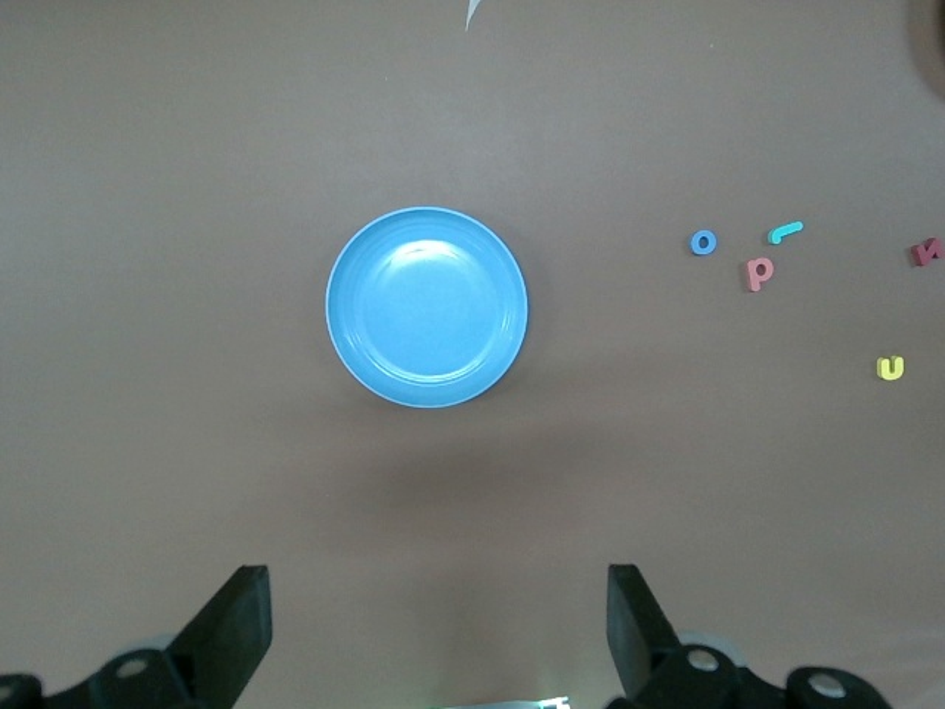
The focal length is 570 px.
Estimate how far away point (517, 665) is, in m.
0.66
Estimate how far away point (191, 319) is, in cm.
58.0
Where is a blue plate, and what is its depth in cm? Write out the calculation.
Location: (424, 302)
Endpoints: (327, 307), (526, 307)
Apparent size = 526 - 327 = 199 px
Actual size ≈ 19.5 cm
Depth = focal length × actual size / apparent size = 570 × 19.5 / 199 = 55.9 cm
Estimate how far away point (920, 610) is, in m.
0.66
